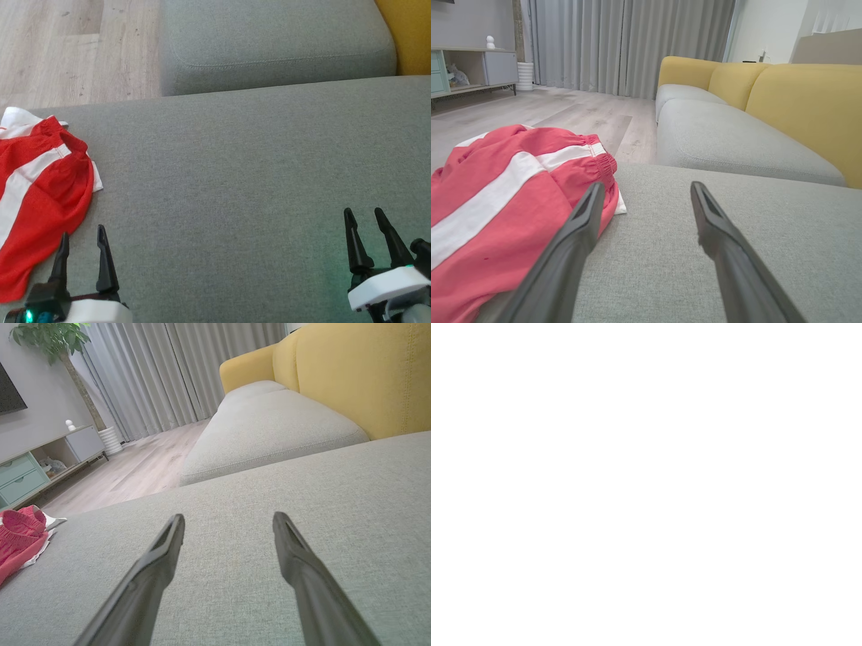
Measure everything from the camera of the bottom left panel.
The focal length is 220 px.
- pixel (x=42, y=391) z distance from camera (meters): 2.73
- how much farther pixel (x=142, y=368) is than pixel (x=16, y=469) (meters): 1.56
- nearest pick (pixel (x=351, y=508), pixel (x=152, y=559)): pixel (x=152, y=559)
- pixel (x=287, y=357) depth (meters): 1.58
